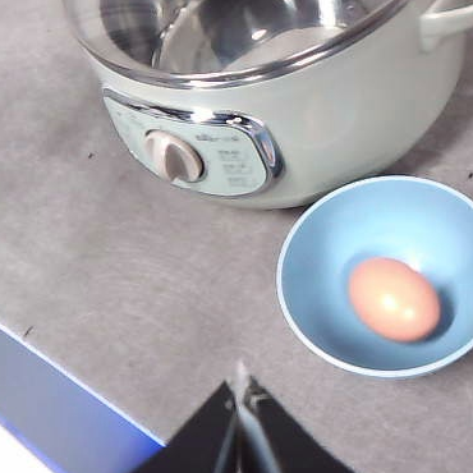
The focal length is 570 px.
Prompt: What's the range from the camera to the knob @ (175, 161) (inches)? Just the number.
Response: 13.6

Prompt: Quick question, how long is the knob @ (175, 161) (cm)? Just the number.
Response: 3.9

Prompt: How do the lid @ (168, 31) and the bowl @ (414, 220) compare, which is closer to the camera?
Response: bowl

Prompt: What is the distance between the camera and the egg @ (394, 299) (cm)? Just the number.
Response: 32.1

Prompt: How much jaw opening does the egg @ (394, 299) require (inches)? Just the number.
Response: 1.6

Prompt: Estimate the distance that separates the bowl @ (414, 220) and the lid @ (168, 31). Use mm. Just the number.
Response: 234

